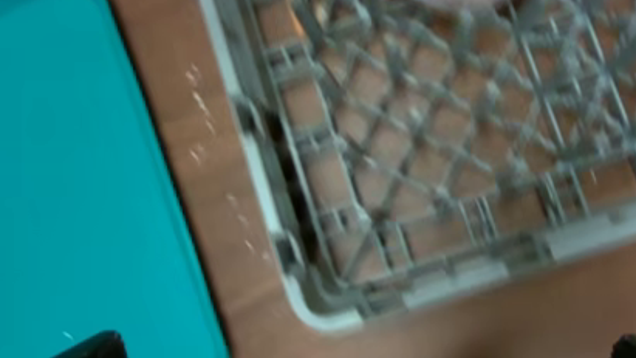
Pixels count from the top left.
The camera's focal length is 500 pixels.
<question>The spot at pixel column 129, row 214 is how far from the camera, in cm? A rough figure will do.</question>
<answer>46</answer>
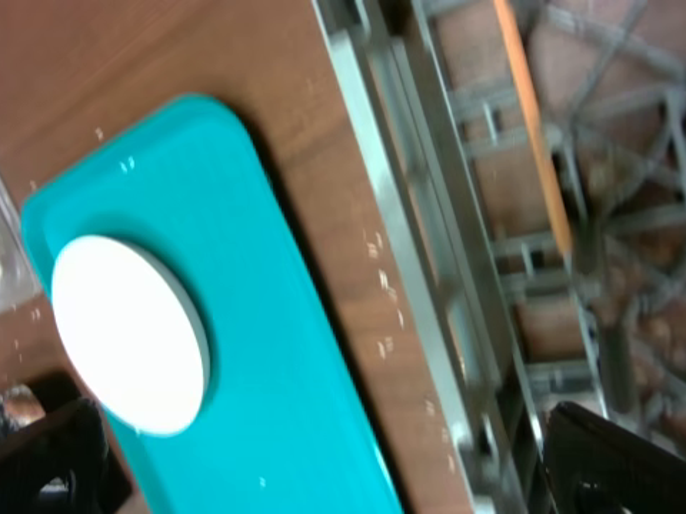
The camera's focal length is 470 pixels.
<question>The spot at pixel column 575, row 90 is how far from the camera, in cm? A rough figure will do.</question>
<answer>22</answer>
